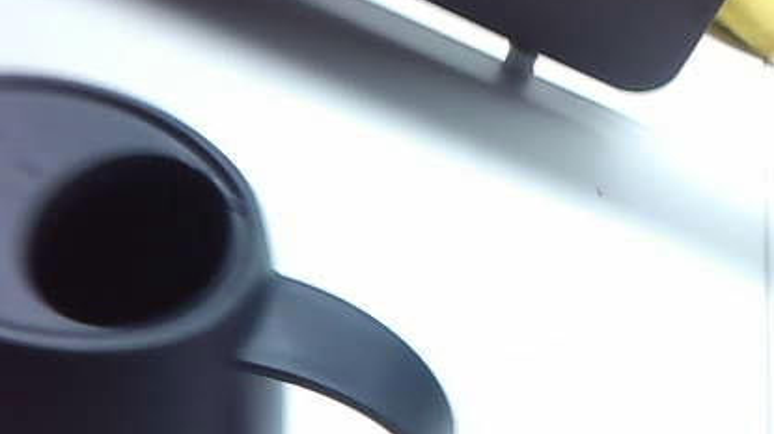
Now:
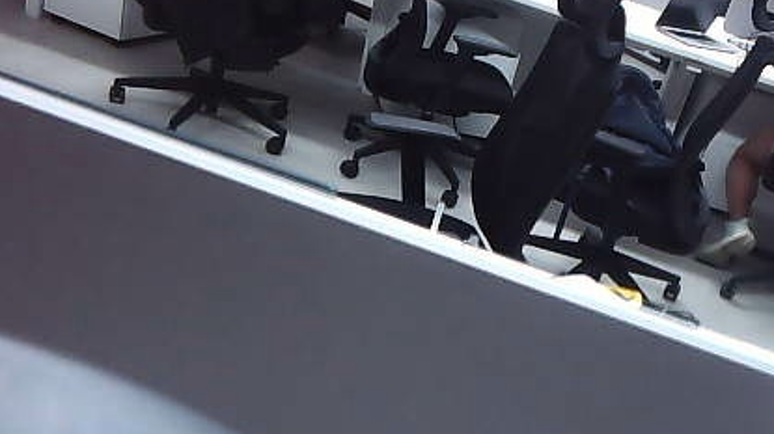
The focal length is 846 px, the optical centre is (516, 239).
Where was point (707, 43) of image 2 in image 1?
out of view
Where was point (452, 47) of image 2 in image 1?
out of view
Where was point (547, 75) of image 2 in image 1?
out of view
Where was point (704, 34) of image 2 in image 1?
out of view
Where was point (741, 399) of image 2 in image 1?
out of view
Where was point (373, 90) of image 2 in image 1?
out of view
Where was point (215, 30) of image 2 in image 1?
out of view
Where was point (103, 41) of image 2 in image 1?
out of view
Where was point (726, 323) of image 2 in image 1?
out of view
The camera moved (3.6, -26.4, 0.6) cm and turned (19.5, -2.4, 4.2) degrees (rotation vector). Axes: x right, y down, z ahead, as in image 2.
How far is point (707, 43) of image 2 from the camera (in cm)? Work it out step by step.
Match in image 1: out of view, so can't triangulate
Depth by eye ≈ 343.4 cm
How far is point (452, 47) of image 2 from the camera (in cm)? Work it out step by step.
Match in image 1: out of view, so can't triangulate
Depth by eye ≈ 329.4 cm
